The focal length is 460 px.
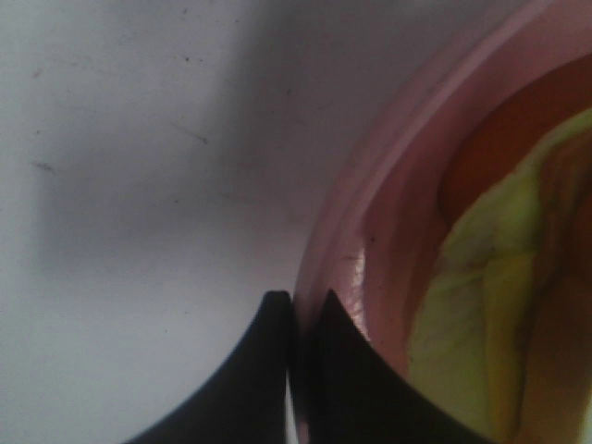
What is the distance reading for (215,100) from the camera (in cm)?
14.0

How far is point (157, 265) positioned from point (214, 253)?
0.75 inches

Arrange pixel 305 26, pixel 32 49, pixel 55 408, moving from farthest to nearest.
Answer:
pixel 55 408 > pixel 305 26 > pixel 32 49

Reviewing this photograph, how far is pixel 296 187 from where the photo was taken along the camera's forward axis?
16.1cm

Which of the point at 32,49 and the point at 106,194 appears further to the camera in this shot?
the point at 106,194

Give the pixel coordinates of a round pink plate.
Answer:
(341, 231)

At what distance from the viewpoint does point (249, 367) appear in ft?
0.263

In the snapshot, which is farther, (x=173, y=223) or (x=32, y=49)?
(x=173, y=223)

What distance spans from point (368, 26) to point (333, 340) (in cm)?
10.1

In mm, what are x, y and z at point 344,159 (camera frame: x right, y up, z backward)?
(17, 16, -162)

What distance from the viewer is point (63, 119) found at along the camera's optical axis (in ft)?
0.423

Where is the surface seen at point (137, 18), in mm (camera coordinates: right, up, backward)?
(-42, 50, -124)

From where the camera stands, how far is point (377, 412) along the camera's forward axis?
6.7 centimetres

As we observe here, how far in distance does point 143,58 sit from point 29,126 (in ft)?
0.118

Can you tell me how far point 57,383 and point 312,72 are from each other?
136 mm

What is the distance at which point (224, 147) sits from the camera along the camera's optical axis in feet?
0.482

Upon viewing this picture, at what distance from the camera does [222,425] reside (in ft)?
0.206

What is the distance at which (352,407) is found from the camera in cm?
6.8
